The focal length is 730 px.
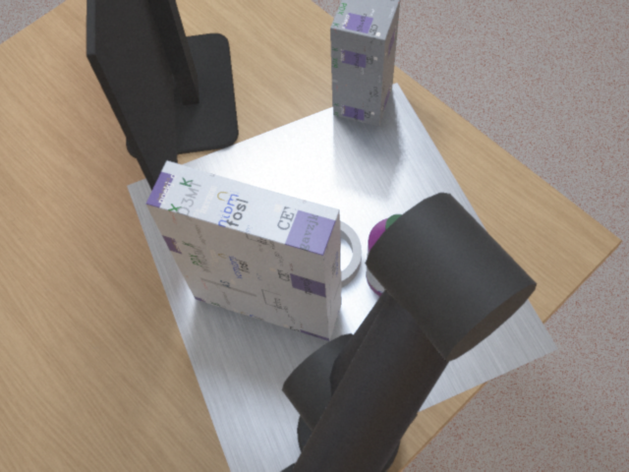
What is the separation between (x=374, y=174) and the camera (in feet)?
3.485

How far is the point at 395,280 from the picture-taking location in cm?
58.1

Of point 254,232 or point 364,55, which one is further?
point 364,55

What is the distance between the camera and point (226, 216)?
73.3 cm

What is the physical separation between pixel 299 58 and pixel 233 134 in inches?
6.97

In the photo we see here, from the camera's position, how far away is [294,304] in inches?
34.20

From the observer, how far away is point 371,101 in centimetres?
104.9

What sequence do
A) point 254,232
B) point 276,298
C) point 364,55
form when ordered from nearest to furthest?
point 254,232 → point 276,298 → point 364,55

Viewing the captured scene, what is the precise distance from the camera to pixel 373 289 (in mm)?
974

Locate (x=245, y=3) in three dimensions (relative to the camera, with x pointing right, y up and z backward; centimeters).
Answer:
(-11.6, 38.8, -121.7)

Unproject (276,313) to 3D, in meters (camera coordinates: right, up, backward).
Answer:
(-0.048, -0.097, -0.922)

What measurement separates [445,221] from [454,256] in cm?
3.0

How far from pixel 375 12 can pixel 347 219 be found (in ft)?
0.925

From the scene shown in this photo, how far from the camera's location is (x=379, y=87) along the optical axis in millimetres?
1013

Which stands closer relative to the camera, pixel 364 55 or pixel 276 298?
pixel 276 298

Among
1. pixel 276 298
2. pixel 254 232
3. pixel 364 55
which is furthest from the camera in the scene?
pixel 364 55

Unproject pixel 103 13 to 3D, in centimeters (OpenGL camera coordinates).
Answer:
(-19.3, 20.3, -66.6)

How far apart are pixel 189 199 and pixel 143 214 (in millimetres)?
327

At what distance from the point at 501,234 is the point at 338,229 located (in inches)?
13.54

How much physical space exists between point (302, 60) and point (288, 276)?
19.22 inches

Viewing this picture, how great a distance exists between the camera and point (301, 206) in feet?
2.411

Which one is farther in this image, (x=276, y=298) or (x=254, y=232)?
(x=276, y=298)

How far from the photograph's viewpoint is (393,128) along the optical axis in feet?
3.596
